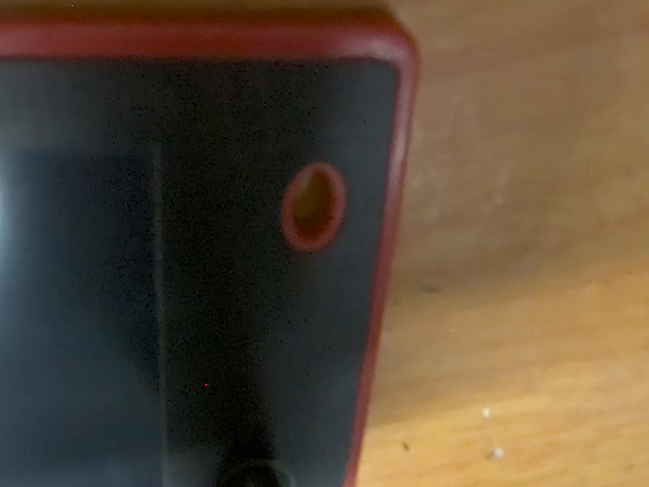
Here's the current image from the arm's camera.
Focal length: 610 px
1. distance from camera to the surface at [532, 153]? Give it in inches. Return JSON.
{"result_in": 3.1}
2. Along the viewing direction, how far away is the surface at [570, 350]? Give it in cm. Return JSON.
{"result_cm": 10.2}
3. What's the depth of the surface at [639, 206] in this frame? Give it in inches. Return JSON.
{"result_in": 3.5}
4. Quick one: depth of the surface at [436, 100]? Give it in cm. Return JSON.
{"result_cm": 7.1}
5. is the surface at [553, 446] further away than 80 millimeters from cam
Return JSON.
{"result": true}
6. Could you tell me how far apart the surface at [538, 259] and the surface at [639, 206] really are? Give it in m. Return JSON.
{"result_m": 0.014}
